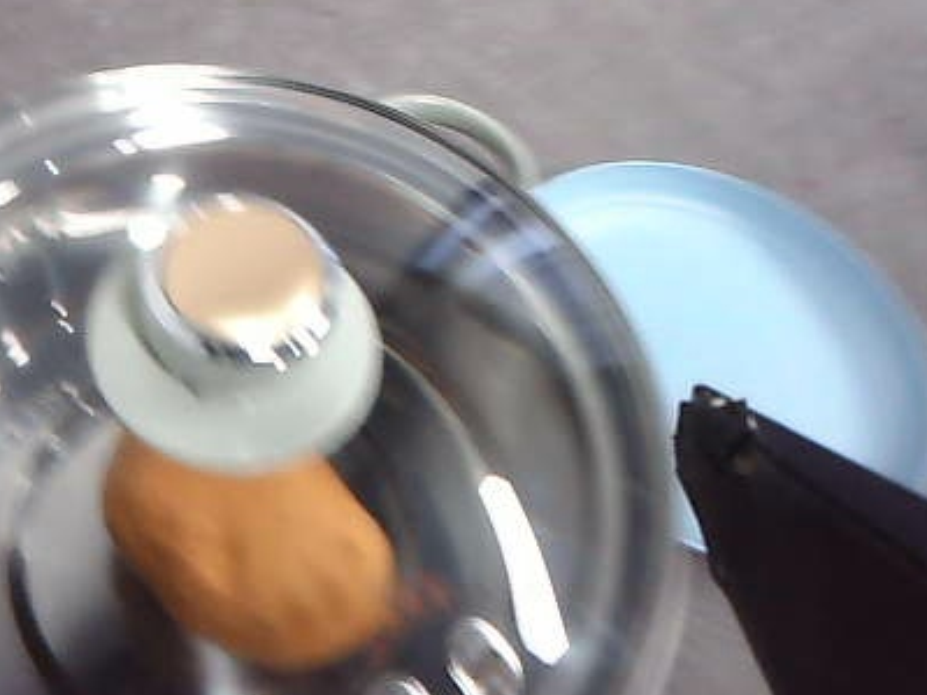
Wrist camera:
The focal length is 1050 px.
<question>Which horizontal side of the robot's hand does the pot @ (198, 447) occupy in the photo?
a: left
b: right</question>
<answer>a</answer>
<question>Along the image's horizontal axis, which side of the potato @ (247, 556) do the jaws fall on?
a: left
b: right</question>
<answer>b</answer>
<question>in the picture, is the pot @ (198, 447) down or up relative to the potato @ (247, 556)?
a: down
b: up</question>
<answer>b</answer>
